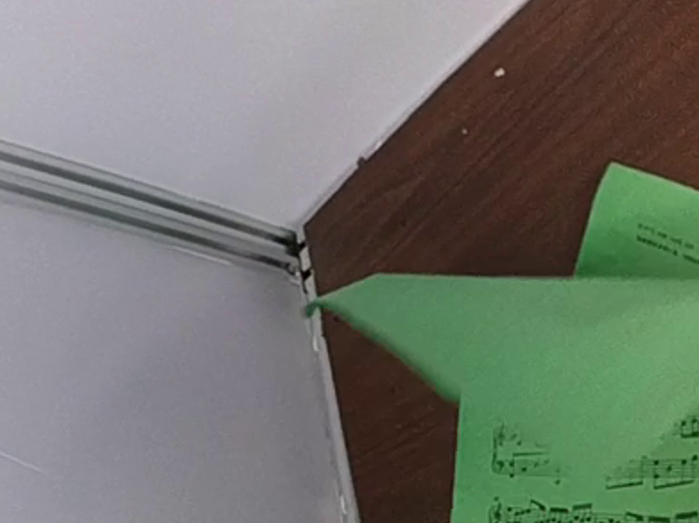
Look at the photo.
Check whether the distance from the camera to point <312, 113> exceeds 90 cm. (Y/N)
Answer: N
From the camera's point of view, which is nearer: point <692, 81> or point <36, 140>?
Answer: point <692, 81>
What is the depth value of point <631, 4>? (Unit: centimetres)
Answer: about 28.3 cm
